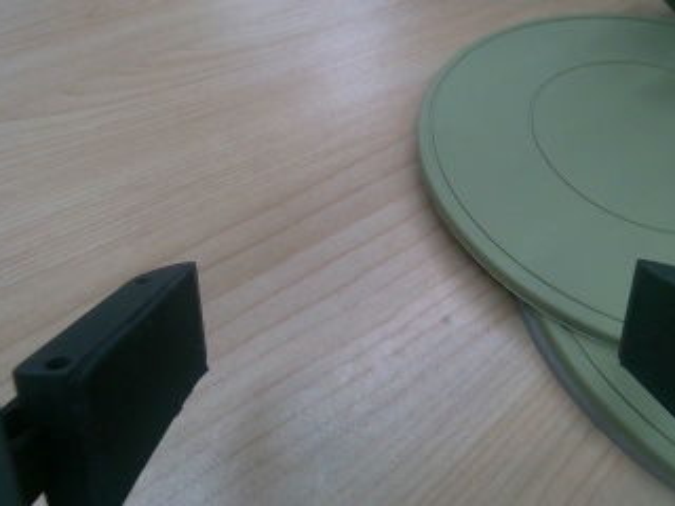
<question>Next: pixel (148, 289) or pixel (579, 224), which is closer to the camera?
Options: pixel (579, 224) | pixel (148, 289)</question>
<answer>pixel (148, 289)</answer>
<question>Check: pixel (384, 304) nearer than 0.061 meters to camera?
Options: Yes | No</question>
<answer>No</answer>
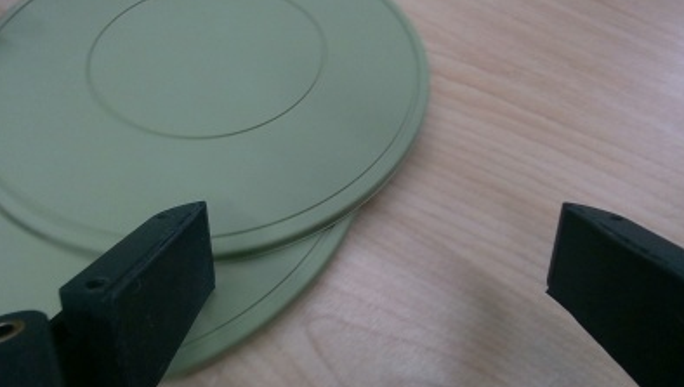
<question>Next: pixel (429, 39) or pixel (377, 143), which is closer to the camera?
Options: pixel (377, 143) | pixel (429, 39)</question>
<answer>pixel (377, 143)</answer>
<question>Check: pixel (266, 42) nearer than 0.2 meters to camera?
Options: No | Yes</question>
<answer>Yes</answer>
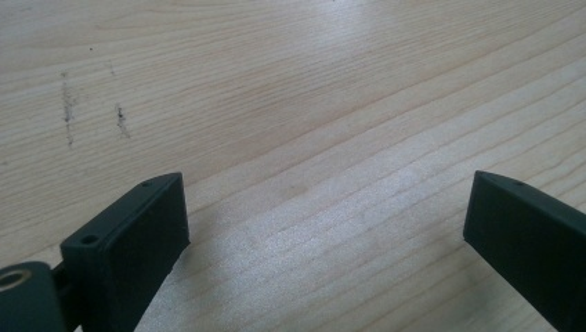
<question>Next: pixel (545, 105) or pixel (454, 222), which is closer to the camera?
Options: pixel (454, 222) | pixel (545, 105)</question>
<answer>pixel (454, 222)</answer>
<question>Check: pixel (40, 130) nearer than 0.3 meters to camera?
Options: Yes | No</question>
<answer>Yes</answer>
